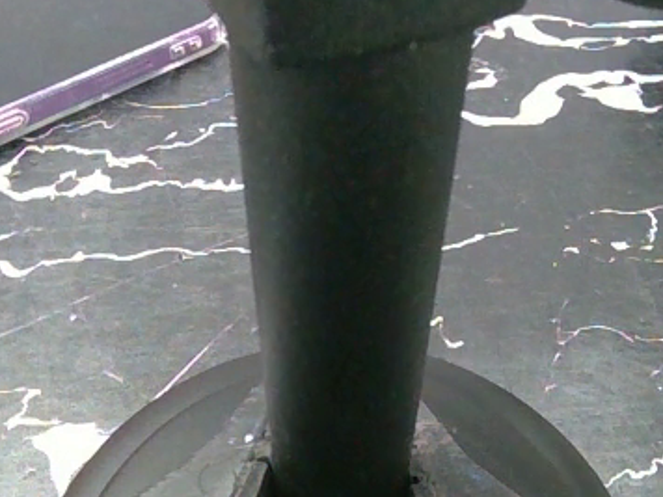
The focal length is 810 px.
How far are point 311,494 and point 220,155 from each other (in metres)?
0.162

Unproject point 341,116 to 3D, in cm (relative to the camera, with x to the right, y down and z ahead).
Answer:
(0.1, -0.9, 5.4)

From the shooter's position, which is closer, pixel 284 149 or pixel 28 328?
pixel 284 149

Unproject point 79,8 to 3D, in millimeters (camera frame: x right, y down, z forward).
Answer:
(-88, -83, 289)

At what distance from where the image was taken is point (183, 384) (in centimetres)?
18.0

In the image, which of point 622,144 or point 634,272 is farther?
point 622,144

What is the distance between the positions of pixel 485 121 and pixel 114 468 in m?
0.152

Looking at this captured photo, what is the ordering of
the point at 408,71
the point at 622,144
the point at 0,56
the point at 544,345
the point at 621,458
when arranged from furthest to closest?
the point at 0,56 → the point at 622,144 → the point at 544,345 → the point at 621,458 → the point at 408,71

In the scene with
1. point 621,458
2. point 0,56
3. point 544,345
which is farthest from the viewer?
point 0,56

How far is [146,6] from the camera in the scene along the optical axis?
29.3cm

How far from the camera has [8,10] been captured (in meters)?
0.285

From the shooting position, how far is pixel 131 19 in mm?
286

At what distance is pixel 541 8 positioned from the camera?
0.299 metres

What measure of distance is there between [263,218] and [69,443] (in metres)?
0.128

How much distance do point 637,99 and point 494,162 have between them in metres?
0.060

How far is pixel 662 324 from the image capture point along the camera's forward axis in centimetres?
19.4

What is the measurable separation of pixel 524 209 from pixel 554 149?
0.097 ft

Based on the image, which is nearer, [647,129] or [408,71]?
[408,71]

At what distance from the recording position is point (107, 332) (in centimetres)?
19.3

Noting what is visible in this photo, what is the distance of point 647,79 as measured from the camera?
0.877 feet

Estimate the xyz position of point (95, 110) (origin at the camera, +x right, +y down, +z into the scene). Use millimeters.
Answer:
(-73, -42, 255)

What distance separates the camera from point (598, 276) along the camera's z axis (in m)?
0.206
